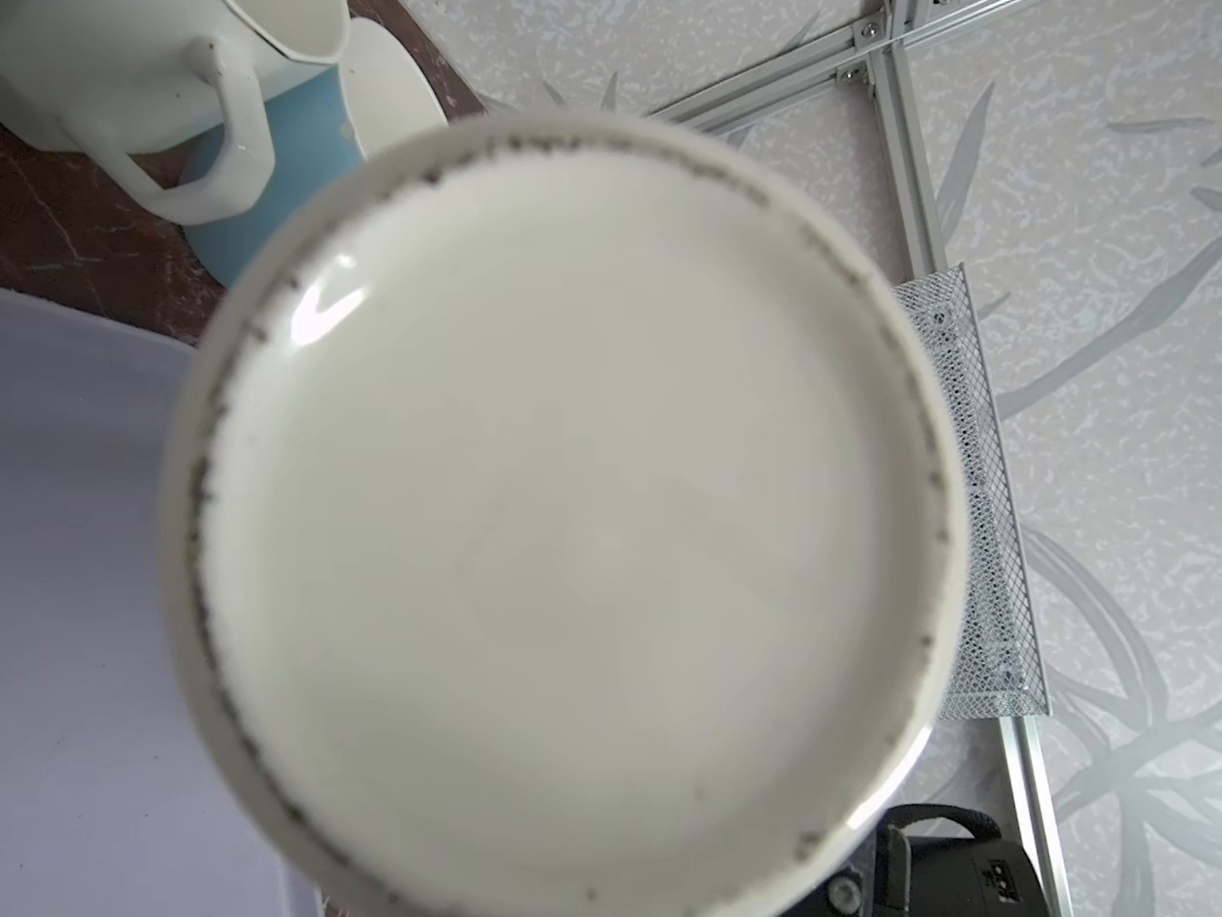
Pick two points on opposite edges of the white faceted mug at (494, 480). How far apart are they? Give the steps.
Physical size ≈ 7.6 cm
Edges: (254, 262), (873, 824)
Size in the image = sqrt((873 - 254)^2 + (824 - 262)^2) = 836 px
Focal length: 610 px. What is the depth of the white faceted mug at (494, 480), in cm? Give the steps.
Depth = focal length * physical size / size in the image = 610 * 7.6 / 836 = 5.5 cm
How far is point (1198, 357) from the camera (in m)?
0.538
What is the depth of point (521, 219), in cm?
5.4
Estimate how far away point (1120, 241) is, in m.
0.558
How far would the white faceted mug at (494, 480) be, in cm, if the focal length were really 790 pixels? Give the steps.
Depth = focal length * physical size / size in the image = 790 * 7.6 / 836 = 7.2 cm
